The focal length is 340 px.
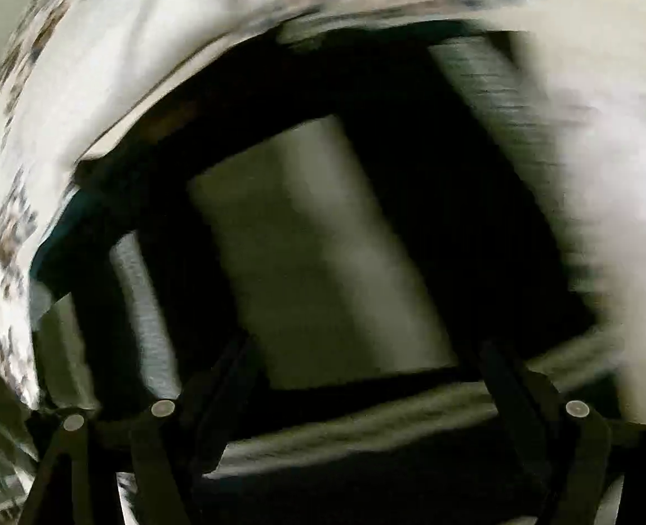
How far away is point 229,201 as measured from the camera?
0.193 meters

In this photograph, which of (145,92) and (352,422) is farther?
(145,92)

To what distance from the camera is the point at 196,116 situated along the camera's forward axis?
20.6cm

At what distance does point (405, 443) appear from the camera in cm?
15.3

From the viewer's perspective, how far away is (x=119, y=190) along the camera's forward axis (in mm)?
226

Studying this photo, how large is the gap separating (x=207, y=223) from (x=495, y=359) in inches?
6.67

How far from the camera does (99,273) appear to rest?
0.755 feet

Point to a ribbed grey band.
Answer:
(505,92)

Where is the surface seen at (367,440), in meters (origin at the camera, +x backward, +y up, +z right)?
(-0.159, -0.092, 0.020)

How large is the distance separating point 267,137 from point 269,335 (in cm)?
11.1

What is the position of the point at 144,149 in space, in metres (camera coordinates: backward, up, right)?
(-0.220, 0.081, -0.135)

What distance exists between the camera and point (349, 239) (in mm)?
169

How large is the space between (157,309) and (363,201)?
14.9 cm

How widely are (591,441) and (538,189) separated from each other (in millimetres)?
128

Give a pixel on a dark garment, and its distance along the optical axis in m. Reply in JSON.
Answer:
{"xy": [427, 158], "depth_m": 0.159}

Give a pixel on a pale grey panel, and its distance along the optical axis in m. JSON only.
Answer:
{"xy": [370, 266], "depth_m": 0.165}

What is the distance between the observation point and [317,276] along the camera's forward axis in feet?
0.569

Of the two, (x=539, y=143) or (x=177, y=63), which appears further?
(x=177, y=63)

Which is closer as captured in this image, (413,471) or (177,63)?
(413,471)

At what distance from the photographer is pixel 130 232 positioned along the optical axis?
219mm
